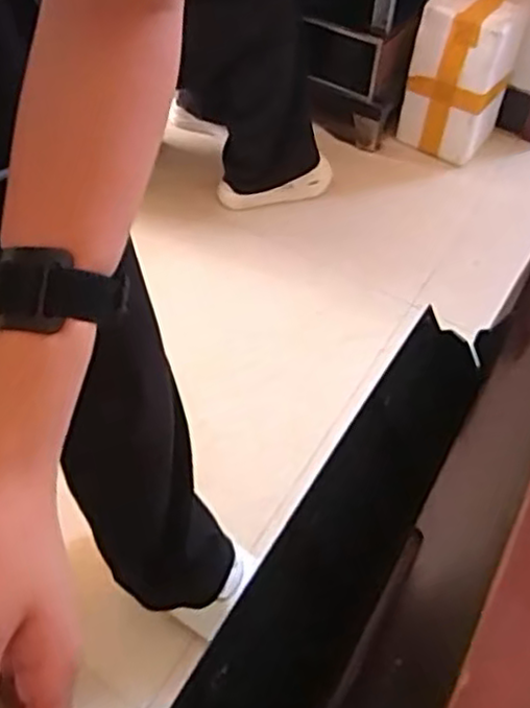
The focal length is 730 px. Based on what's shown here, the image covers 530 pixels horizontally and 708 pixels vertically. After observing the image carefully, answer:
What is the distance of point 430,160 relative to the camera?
1.64 meters

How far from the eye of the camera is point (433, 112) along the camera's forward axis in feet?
5.19

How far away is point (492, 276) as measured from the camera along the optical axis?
4.926ft

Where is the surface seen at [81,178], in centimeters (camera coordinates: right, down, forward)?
(-8.2, -7.9, 31.5)

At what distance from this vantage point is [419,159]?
1.65 meters

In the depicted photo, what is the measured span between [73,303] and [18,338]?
2.6 cm

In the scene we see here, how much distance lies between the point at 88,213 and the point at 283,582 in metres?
0.19

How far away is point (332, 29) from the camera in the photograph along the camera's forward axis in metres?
1.53

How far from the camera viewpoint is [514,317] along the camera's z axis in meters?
0.41

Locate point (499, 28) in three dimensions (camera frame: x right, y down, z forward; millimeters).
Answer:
(484, -670, 1399)

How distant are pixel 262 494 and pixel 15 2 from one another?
84.5 centimetres

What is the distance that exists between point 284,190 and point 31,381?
51.14 inches

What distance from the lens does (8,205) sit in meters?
0.33

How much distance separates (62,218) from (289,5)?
112.6cm

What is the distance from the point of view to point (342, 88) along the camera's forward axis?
1.58 m

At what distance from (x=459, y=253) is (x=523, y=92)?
1.510 feet

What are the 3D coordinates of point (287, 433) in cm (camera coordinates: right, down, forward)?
(3.7, 12.3, 123.9)

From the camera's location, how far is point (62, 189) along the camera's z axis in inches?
12.52
